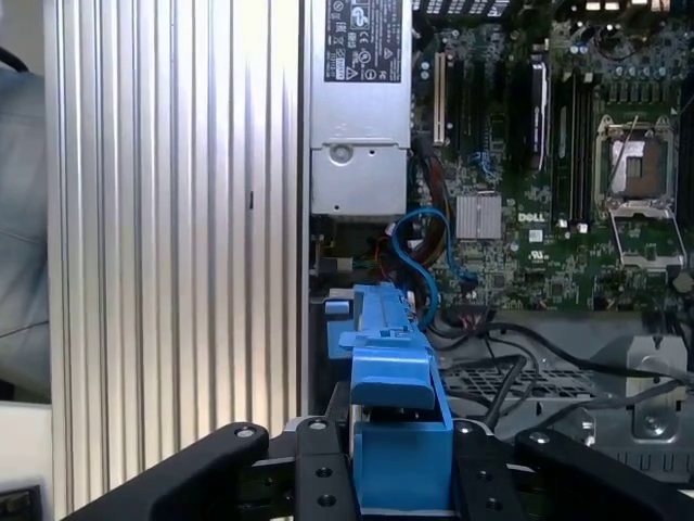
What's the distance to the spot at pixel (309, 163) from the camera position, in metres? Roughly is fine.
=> 0.28 m
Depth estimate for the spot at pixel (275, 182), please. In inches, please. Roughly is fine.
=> 18 in
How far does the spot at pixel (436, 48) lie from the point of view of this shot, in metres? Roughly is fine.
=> 0.41 m
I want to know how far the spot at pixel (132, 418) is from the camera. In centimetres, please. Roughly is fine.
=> 46 cm
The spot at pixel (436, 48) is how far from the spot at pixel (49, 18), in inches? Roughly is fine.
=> 16 in
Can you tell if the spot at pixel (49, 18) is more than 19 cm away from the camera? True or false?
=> True
